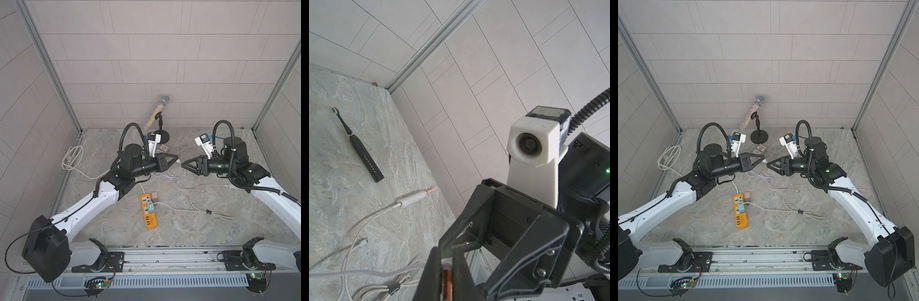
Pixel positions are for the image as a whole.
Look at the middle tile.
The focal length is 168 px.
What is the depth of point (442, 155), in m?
0.726
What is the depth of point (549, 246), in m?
0.129
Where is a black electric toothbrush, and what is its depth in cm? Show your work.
Pixel: (362, 149)
Edges: (333, 107), (380, 180)
Apparent span = sqrt((380 - 333)^2 + (180 - 107)^2) = 87 px
Real span: about 22.2 cm
Depth = focal length * real span / apparent span = 168 * 22.2 / 87 = 42.9 cm
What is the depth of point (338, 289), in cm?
28.6
